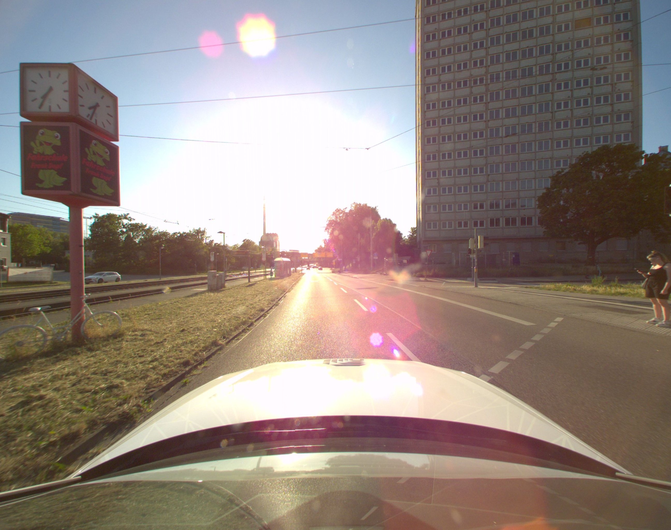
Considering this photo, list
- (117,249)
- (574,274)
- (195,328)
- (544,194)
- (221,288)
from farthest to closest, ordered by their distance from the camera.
(117,249)
(544,194)
(574,274)
(221,288)
(195,328)

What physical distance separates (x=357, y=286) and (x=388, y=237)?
2760 cm

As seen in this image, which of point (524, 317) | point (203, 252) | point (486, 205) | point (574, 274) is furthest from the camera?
point (203, 252)

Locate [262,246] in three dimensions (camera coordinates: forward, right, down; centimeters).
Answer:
(3449, -1071, -234)

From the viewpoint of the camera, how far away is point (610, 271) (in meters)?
22.1

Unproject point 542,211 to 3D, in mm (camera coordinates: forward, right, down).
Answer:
(26136, 21118, -5376)

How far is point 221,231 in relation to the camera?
20.2m

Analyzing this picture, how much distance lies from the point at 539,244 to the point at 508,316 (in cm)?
3890

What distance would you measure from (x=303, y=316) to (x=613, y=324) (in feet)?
24.4

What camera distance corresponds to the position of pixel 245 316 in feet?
24.2

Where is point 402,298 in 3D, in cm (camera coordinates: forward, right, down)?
(1090, 270, 149)

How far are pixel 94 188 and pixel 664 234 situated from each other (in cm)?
4200

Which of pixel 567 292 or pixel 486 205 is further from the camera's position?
pixel 486 205

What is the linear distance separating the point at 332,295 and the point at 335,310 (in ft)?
13.9

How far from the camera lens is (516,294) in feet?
34.4

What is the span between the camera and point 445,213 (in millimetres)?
38980

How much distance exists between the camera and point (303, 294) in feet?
44.7

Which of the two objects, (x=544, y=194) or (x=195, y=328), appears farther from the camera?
(x=544, y=194)

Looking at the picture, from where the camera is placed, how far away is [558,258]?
35.6 m

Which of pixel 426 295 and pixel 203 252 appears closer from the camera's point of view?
pixel 426 295

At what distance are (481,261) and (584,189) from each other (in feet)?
33.3

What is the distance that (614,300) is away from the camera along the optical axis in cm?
837

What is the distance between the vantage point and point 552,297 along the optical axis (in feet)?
30.3
